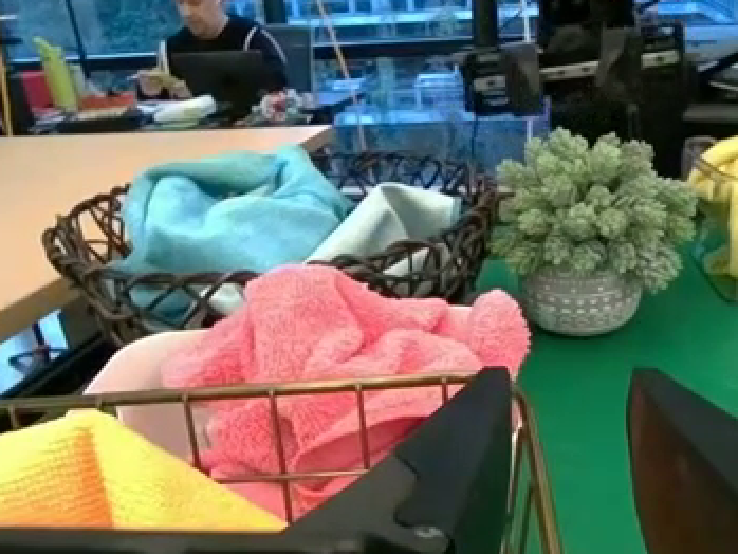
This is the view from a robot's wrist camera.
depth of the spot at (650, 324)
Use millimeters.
Somewhere near 497 millimeters.
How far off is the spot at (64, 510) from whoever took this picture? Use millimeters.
About 171 millimeters from the camera.
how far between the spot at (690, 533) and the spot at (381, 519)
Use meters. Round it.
Around 0.04 meters.
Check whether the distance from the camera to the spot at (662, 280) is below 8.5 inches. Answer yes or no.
no
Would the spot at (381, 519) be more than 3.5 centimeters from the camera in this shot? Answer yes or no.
yes
